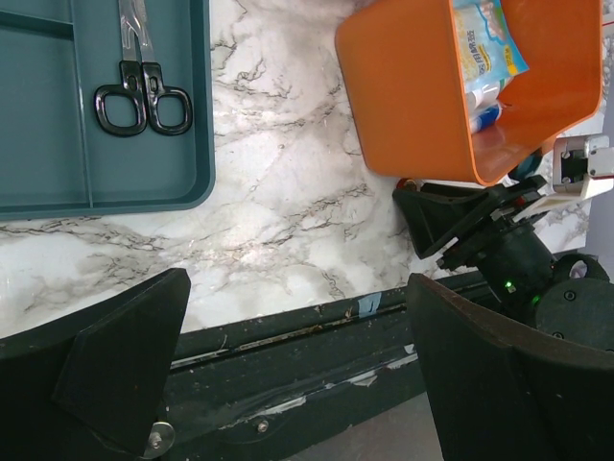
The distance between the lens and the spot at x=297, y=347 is 367 millimeters.
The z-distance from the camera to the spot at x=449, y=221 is 342 millimeters.
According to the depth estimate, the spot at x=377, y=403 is 441 millimeters from the camera.
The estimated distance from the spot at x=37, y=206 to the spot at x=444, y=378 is 247 millimeters.
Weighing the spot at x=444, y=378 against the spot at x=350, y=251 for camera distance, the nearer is the spot at x=444, y=378.
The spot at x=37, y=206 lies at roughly 229 millimeters from the camera.
